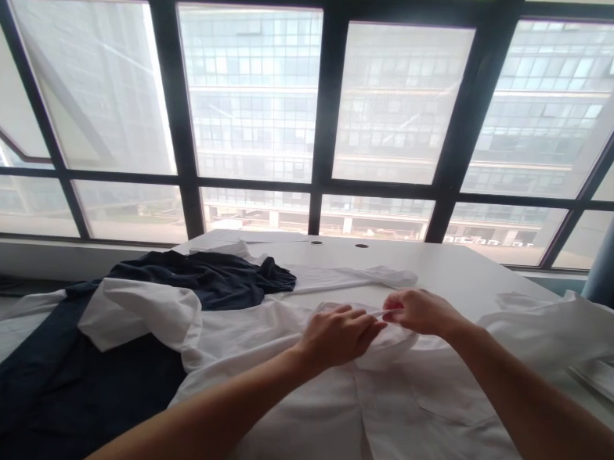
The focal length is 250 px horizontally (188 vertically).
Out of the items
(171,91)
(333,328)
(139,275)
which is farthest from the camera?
(171,91)

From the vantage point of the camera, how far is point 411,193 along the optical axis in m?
1.53

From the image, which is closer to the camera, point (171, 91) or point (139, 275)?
point (139, 275)

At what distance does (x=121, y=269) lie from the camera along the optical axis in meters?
0.69

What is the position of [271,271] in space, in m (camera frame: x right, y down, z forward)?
(-0.096, 0.153, 0.690)

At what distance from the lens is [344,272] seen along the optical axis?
0.72 meters

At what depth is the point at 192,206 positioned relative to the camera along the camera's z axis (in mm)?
1784

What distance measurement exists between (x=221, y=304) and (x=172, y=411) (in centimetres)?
32.5

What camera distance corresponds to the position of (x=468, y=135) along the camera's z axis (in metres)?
1.41

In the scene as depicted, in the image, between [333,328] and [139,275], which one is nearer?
[333,328]

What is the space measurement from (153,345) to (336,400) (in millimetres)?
298

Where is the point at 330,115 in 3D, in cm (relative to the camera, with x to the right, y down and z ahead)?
(13.7, -83.2, 145.5)

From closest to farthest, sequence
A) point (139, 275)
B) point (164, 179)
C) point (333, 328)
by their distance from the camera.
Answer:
point (333, 328), point (139, 275), point (164, 179)

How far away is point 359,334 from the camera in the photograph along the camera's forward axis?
308 mm

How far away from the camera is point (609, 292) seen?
1.41m

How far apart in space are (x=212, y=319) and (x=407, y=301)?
0.36m

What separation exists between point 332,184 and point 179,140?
948 millimetres

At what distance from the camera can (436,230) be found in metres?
1.61

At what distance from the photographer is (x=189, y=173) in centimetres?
166.0

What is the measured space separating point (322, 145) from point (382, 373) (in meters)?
1.49

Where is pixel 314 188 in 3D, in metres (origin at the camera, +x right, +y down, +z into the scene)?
(0.051, -0.336, 1.590)

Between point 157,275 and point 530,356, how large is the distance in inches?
31.06

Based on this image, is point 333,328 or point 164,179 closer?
point 333,328
